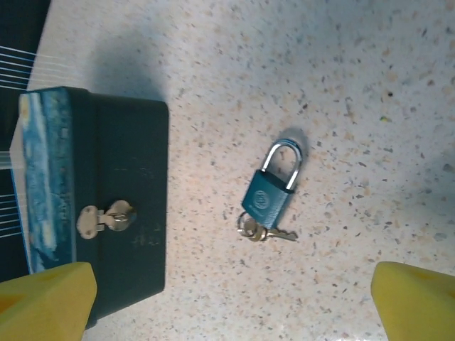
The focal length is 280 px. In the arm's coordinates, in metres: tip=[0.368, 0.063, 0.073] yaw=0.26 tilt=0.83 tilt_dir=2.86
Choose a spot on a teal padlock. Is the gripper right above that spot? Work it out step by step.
Teal padlock: pixel (272, 186)
Where the gripper would land: (320, 235)
Gap right in the picture ≈ -0.021 m
Gap up in the picture ≈ 0.024 m
Picture right, in the arm's axes = (cos(yaw), sin(yaw)) = (cos(0.26), sin(0.26)) = (0.966, 0.257)
Picture up, in the arm's axes = (-sin(yaw), cos(yaw)) = (-0.257, 0.966)
Move = gap right × picture right + gap up × picture up = -0.021 × (0.966, 0.257) + 0.024 × (-0.257, 0.966) = (-0.026, 0.018) m
New position = tip + move = (0.368, 0.063) + (-0.026, 0.018) = (0.342, 0.081) m
Length of the move = √((-0.026)² + 0.018²) = 0.032 m
Lined up (within 0.02 m)? 0.032 ≥ 0.02, so no
